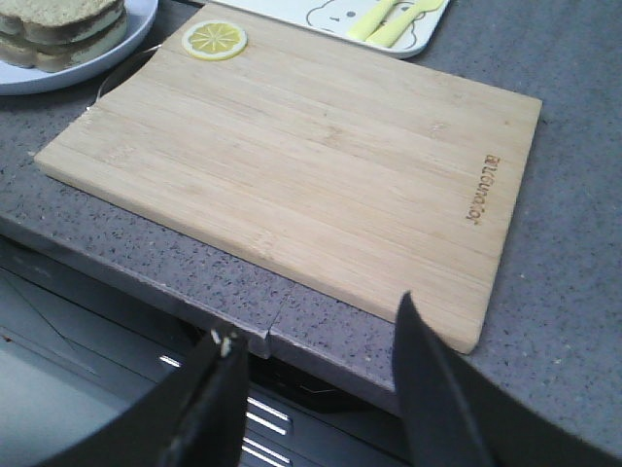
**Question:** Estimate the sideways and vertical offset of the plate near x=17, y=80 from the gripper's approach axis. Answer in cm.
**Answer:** Left by 23.8 cm, up by 4.2 cm

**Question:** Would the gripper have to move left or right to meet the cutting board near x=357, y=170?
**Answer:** Right

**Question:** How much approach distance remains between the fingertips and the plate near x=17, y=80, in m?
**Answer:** Roughly 0.303 m

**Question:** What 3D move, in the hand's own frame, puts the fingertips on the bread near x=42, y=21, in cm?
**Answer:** Left by 22.4 cm, up by 8.6 cm, forward by 32.9 cm

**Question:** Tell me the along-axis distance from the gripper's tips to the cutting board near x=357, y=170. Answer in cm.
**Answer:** Roughly 24.3 cm

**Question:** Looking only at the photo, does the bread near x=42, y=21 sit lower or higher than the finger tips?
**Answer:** Higher

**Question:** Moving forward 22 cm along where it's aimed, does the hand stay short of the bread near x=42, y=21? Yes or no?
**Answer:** Yes

